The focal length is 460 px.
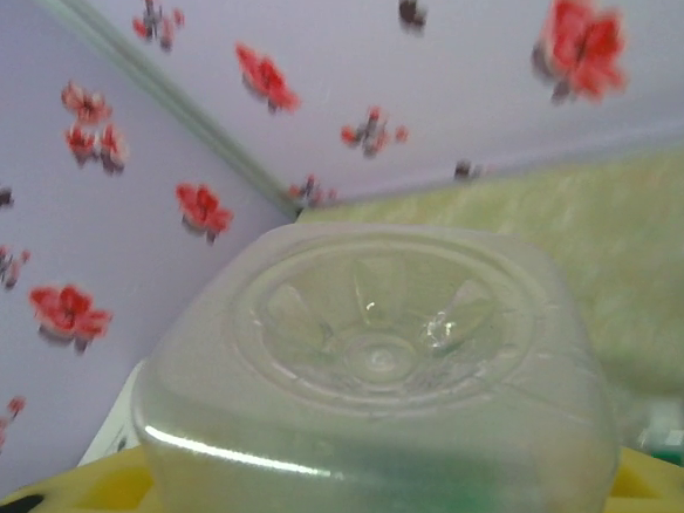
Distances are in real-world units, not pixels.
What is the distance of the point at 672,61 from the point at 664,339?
0.26 m

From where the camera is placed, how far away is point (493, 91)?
20.39 inches

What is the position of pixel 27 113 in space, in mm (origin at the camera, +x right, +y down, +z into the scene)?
(-456, -208, 670)

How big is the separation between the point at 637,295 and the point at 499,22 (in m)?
0.29

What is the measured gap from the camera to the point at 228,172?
2.856 ft

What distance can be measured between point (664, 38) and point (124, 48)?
0.73 meters

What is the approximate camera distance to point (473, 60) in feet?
1.63

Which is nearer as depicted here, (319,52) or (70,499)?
(70,499)

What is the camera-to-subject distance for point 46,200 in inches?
26.81

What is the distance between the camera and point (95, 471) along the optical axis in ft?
0.23

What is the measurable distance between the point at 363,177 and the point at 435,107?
0.720 feet

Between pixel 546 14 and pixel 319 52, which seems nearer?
pixel 546 14

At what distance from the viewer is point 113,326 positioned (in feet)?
2.40

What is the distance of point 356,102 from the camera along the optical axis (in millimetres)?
630

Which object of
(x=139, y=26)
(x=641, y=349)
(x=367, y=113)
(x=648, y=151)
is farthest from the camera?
(x=139, y=26)

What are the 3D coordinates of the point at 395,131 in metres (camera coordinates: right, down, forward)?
(0.076, -0.176, 0.645)

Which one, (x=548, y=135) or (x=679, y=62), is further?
(x=548, y=135)

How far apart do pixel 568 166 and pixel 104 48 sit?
705 millimetres

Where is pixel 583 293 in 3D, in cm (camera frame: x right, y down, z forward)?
(22.1, 3.4, 40.8)

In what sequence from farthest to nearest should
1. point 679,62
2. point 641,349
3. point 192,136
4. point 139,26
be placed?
point 192,136
point 139,26
point 679,62
point 641,349

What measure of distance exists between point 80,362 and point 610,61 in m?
0.79

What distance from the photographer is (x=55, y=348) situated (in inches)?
26.83

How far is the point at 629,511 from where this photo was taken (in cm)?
5.6
